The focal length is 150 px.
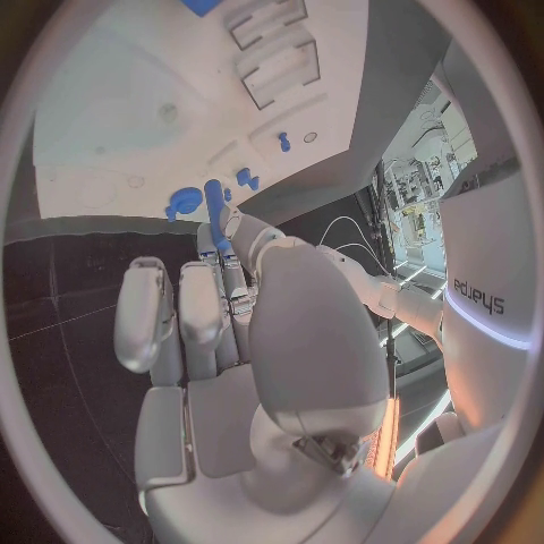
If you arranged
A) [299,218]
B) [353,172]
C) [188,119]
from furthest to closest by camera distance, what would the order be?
[299,218] > [353,172] > [188,119]

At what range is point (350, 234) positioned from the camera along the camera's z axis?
2.262 feet

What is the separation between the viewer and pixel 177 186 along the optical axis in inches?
8.35

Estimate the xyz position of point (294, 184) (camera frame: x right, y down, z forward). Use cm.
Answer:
(7.3, -18.6, 37.5)

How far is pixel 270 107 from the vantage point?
0.14 m

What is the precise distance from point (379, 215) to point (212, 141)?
764 millimetres

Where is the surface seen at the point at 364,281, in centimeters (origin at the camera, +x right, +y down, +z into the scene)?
(29.6, 2.4, 40.6)

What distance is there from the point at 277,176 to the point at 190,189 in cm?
17.7

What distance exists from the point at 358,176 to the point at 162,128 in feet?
1.83

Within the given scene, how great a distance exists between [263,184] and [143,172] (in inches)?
9.35

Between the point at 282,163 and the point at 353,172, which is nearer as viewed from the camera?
the point at 282,163

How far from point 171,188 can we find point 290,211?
49.3 cm

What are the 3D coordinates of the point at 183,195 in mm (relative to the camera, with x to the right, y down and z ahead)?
(-142, -104, 226)

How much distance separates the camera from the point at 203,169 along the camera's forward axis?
204 millimetres

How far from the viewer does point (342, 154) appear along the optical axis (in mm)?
284

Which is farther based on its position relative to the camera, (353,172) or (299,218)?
(299,218)

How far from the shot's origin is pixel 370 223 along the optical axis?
64.7 cm

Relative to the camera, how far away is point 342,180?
1.442 ft

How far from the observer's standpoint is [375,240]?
652 mm

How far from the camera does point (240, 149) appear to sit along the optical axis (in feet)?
0.63

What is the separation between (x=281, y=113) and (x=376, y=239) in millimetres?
736

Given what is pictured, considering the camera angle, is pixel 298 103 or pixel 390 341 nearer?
pixel 298 103

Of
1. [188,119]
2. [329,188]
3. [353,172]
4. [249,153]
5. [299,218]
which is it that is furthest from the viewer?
[299,218]
